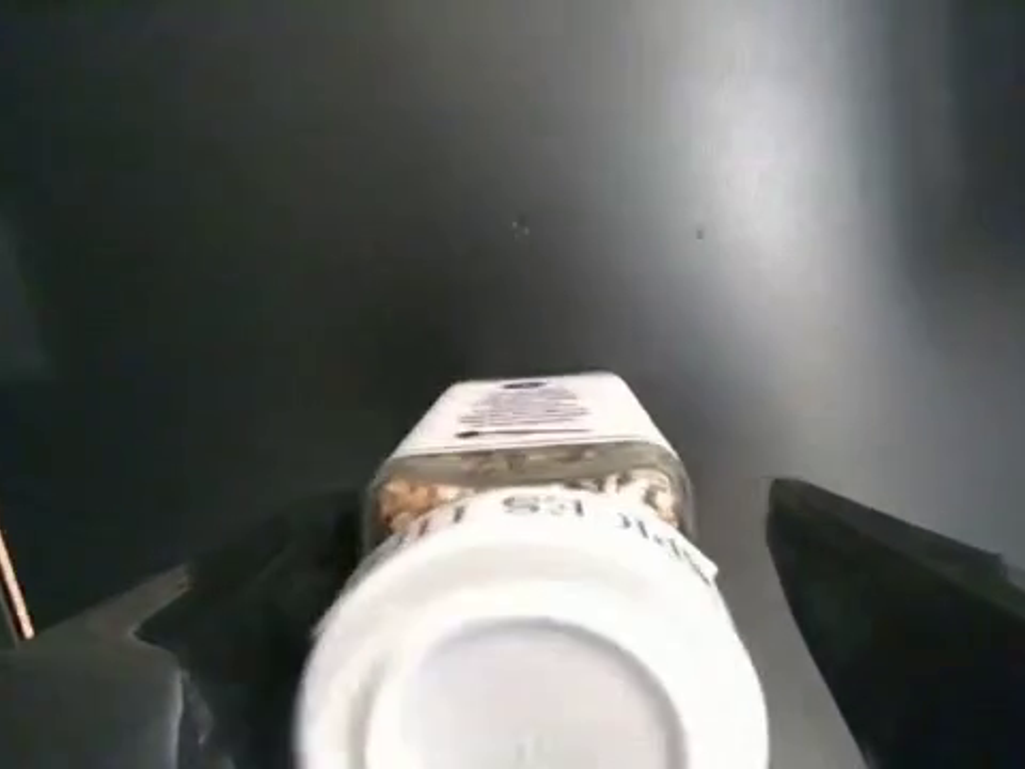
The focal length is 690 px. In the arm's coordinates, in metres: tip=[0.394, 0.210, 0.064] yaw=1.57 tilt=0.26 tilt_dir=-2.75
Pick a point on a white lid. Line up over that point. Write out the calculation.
White lid: pixel (528, 641)
Where the gripper would land: (572, 506)
Offset right in the picture ≈ -0.004 m
Offset up in the picture ≈ 0.002 m
Picture right, in the arm's axes = (cos(yaw), sin(yaw)) = (cos(1.57), sin(1.57)) = (0.001, 1.000)
Picture up, in the arm's axes = (-sin(yaw), cos(yaw)) = (-1.000, 0.001)
Move = offset right · picture right + offset up · picture up = -0.004 · (0.001, 1.000) + 0.002 · (-1.000, 0.001) = (-0.002, -0.004) m
Goal = tip + move = (0.394, 0.210) + (-0.002, -0.004) = (0.392, 0.206) m
Distance to move = √((-0.002)² + (-0.004)²) = 0.004 m
Lined up before moving (within 0.02 m)? 0.004 < 0.02, so yes
